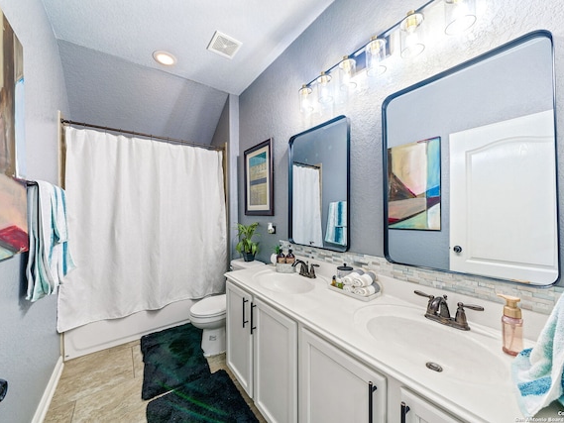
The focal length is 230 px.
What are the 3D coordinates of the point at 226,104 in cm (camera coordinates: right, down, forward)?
(-63, -123, 259)

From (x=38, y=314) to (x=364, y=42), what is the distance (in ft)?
8.07

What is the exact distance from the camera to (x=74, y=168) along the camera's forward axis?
74.1 inches

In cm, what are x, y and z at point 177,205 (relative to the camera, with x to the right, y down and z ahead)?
(-107, -6, 232)

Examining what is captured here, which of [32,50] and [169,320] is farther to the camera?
[169,320]

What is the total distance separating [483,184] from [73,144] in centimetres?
275

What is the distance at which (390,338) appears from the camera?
96cm

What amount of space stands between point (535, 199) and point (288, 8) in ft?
5.63

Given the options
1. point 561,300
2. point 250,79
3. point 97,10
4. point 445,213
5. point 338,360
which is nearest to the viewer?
point 561,300

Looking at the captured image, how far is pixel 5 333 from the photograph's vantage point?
93cm

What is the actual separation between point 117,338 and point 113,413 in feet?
2.77

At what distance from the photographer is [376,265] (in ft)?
4.07

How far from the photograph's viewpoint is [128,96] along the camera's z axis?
2.31 metres

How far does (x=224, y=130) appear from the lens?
2669 mm

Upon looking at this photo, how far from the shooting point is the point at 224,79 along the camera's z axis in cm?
226

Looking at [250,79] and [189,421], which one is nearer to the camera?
[189,421]

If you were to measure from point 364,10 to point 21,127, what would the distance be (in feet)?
6.04

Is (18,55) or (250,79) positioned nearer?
(18,55)

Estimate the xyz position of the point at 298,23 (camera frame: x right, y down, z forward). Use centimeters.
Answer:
(12, -135, 162)

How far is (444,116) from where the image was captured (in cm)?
99

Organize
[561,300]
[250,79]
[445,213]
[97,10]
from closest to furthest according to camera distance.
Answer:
[561,300], [445,213], [97,10], [250,79]

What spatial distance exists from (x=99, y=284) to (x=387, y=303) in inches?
89.4

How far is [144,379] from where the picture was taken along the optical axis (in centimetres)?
159
